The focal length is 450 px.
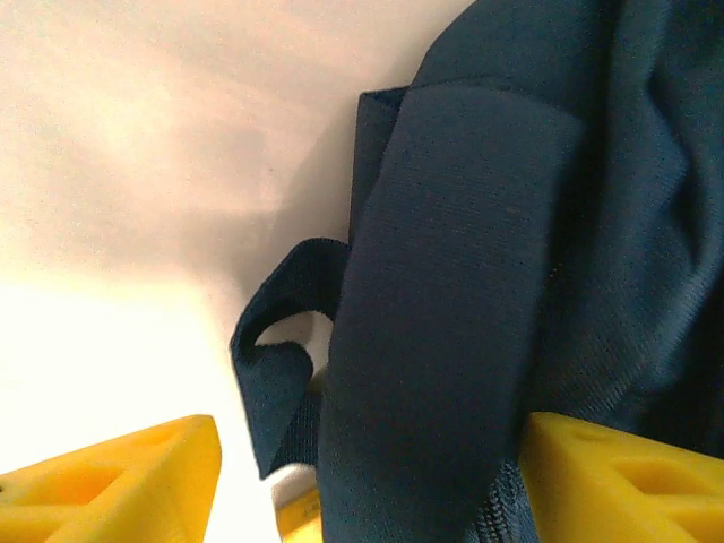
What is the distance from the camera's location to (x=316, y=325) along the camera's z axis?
0.13 meters

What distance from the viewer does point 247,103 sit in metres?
0.12

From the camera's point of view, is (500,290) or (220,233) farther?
(220,233)

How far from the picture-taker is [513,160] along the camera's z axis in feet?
0.28

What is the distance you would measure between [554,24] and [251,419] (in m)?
0.12

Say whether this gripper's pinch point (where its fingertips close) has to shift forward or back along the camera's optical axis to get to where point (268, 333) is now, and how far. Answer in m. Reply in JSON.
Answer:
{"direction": "forward", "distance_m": 0.035}

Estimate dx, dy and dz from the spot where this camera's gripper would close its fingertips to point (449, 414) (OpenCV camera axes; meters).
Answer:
(0.014, -0.009, -0.014)

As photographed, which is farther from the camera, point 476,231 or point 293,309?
point 293,309

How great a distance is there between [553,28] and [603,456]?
0.296 ft

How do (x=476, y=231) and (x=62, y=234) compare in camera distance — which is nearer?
(x=476, y=231)

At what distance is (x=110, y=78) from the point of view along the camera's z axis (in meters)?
0.11

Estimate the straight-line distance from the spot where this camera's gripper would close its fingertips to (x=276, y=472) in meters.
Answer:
0.05

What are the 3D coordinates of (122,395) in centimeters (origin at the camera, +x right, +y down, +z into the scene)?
(-6.6, 3.4, 12.1)

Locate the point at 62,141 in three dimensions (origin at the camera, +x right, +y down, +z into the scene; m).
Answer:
(-0.072, -0.031, 0.105)

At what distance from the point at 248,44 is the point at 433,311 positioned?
8.4 cm

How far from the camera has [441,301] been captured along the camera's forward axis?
82mm

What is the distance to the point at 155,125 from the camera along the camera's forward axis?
0.11 metres

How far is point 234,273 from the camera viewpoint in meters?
0.12

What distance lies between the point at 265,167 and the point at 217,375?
0.06 metres

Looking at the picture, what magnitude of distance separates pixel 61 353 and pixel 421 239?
98mm

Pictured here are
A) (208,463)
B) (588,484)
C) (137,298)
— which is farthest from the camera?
(137,298)

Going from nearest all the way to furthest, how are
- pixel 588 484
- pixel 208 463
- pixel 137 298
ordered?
pixel 588 484 < pixel 208 463 < pixel 137 298

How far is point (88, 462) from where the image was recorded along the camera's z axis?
0.237 feet

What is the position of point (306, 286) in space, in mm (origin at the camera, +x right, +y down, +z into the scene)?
(-15, 4, 122)

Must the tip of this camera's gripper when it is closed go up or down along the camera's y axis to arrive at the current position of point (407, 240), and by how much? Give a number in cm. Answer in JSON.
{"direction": "up", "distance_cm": 4.1}

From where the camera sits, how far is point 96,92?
0.10 metres
